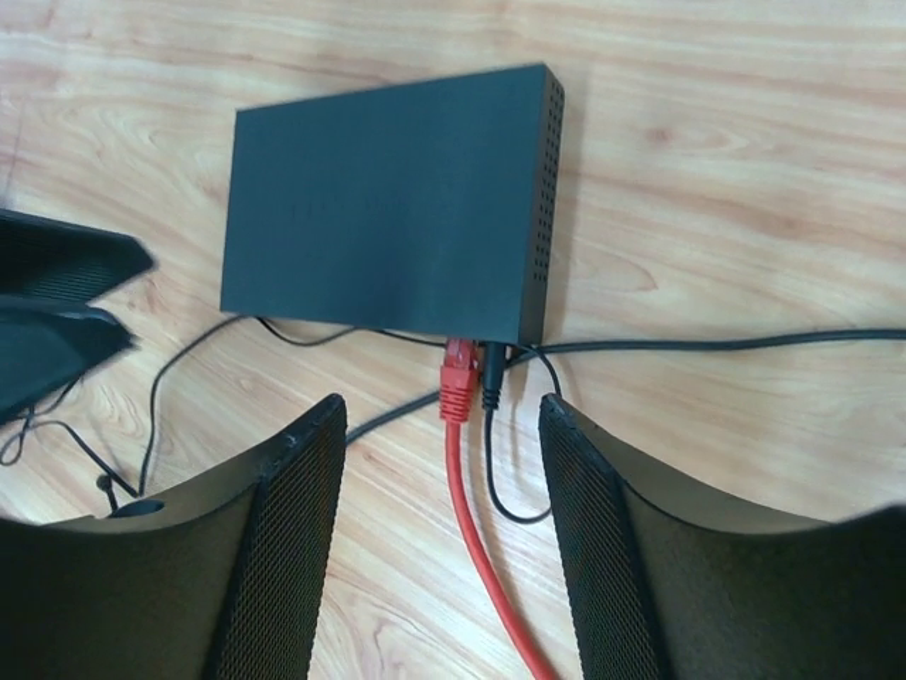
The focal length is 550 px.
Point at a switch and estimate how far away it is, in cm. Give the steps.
Location: (390, 199)
Edge pixels: (380, 328), (402, 84)
Size in pixels = sqrt((402 - 380)^2 + (328 - 84)^2) = 245 px
True size: about 9.8 cm
Depth = focal length * true size / size in pixels = 550 * 9.8 / 245 = 22.0 cm
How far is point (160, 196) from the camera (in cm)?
33.3
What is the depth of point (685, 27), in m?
0.19
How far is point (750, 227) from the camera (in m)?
0.18
